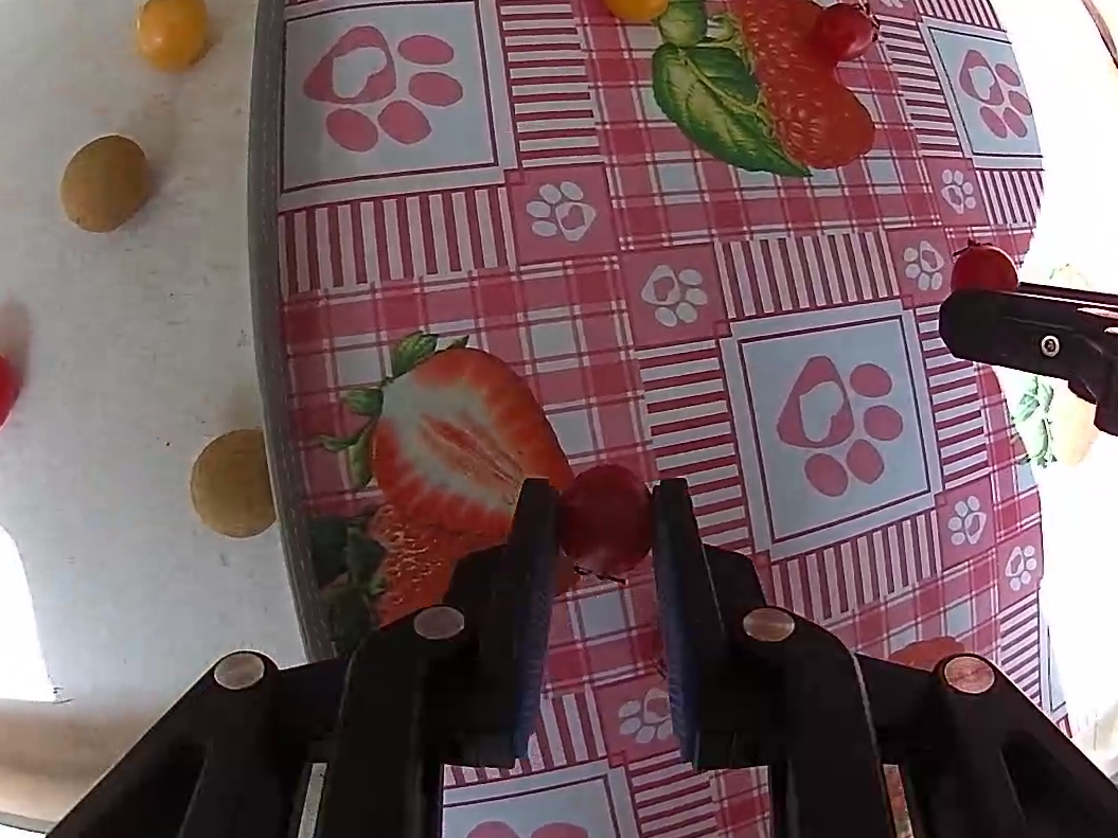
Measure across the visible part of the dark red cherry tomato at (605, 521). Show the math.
Actual size ≈ 2.2 cm
Edge pixels: (605, 464), (605, 577)
Apparent size = 577 − 464 = 113 px
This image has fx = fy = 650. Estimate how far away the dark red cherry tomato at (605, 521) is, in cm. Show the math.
Depth = focal length × actual size ÷ apparent size = 650 × 2.2 ÷ 113 = 12.7 cm
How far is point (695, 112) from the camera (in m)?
0.199
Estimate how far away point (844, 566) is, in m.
0.186
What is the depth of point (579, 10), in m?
0.196
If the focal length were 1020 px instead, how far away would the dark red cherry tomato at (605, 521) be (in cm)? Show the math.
Depth = focal length × actual size ÷ apparent size = 1020 × 2.2 ÷ 113 = 19.9 cm
